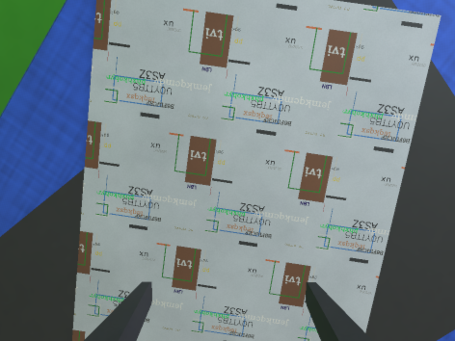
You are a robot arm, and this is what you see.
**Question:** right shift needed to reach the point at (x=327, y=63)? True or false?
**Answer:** True

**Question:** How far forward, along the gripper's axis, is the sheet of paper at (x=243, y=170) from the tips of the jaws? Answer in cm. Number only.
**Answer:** 12

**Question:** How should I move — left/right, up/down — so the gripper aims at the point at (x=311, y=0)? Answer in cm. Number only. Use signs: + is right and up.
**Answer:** [5, 13]

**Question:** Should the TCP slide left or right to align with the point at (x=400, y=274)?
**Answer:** right

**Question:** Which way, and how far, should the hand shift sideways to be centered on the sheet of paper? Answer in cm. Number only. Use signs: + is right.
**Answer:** 1

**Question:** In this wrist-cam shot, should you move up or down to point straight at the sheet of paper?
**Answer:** up

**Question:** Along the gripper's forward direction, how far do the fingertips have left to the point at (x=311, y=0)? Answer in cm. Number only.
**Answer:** 12

